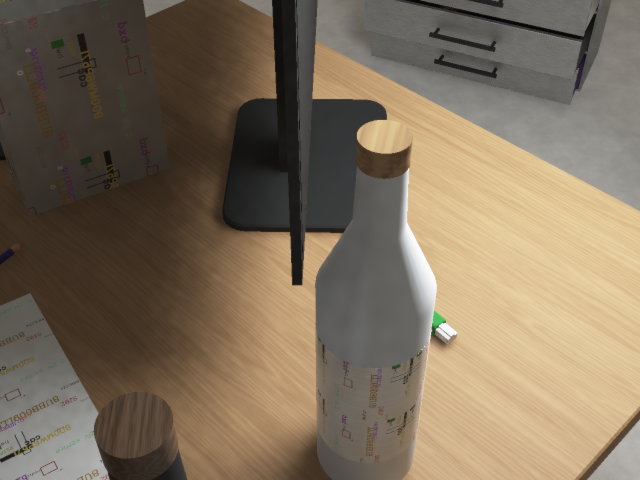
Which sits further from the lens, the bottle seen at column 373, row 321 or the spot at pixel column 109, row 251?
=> the spot at pixel column 109, row 251
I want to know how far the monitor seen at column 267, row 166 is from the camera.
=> ~0.900 metres
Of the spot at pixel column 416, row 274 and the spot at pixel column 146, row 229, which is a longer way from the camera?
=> the spot at pixel column 146, row 229
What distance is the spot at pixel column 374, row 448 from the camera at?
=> ~0.595 metres
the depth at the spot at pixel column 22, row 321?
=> ~0.758 metres
